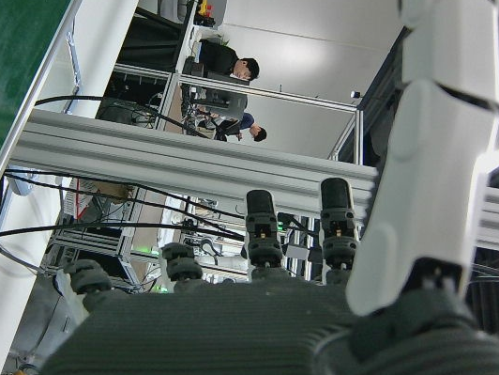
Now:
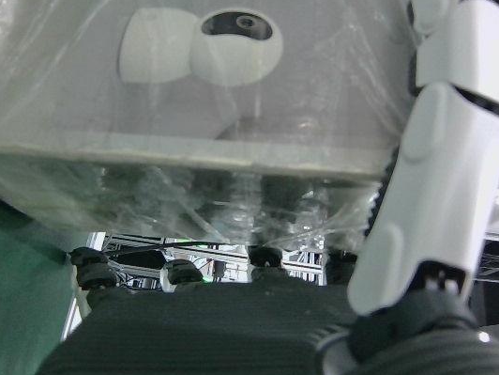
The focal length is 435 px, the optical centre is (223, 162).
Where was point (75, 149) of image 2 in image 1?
out of view
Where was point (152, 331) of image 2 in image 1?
on the gripper
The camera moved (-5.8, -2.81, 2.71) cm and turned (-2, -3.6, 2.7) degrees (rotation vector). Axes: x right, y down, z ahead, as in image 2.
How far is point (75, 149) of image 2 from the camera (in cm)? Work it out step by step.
Same point in image 1: out of view, so can't triangulate
Estimated depth: about 11.8 cm
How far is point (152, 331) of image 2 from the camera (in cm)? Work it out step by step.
Same point in image 1: it moves with the camera, so can't triangulate
Estimated depth: about 9.2 cm
